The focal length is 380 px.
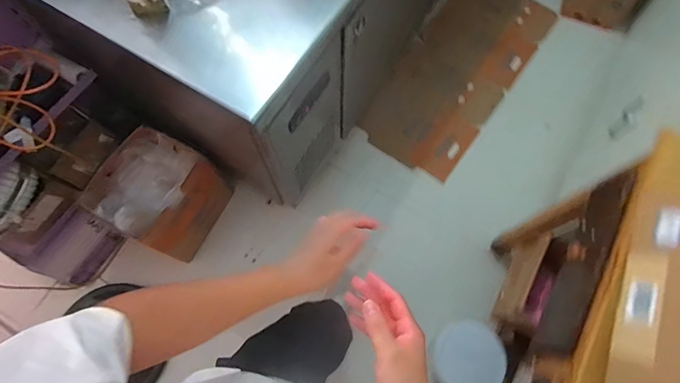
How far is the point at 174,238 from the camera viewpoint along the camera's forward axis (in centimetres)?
117.9

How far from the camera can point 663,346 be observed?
0.454 metres

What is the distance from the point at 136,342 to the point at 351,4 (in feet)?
2.388

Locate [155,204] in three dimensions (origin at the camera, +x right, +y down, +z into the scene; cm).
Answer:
(-52.2, 3.7, 108.3)

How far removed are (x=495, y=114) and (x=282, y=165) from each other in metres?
1.068

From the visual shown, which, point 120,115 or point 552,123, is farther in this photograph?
point 552,123

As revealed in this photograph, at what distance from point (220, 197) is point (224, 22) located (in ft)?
2.186

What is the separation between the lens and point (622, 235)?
2.013 feet

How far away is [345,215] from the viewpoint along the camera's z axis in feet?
1.629

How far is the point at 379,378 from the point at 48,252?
1217 mm

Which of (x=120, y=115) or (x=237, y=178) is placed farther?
(x=237, y=178)

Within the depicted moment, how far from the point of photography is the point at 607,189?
2.442 feet

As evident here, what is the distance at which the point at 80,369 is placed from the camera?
29.6cm

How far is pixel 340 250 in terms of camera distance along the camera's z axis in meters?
0.456

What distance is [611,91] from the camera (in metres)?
1.494

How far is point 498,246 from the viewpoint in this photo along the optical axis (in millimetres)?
1309

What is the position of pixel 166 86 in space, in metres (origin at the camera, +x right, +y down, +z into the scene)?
(-0.568, -0.346, 1.242)

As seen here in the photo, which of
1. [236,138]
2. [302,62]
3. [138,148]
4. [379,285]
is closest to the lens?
[379,285]

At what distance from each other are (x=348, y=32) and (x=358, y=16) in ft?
0.173

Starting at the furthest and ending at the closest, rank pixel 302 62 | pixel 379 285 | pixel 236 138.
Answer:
1. pixel 236 138
2. pixel 302 62
3. pixel 379 285

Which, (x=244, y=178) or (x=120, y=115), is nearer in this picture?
(x=120, y=115)

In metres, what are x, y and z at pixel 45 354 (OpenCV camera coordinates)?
(-0.226, 0.125, 0.296)

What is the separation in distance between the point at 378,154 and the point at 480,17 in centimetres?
86.5
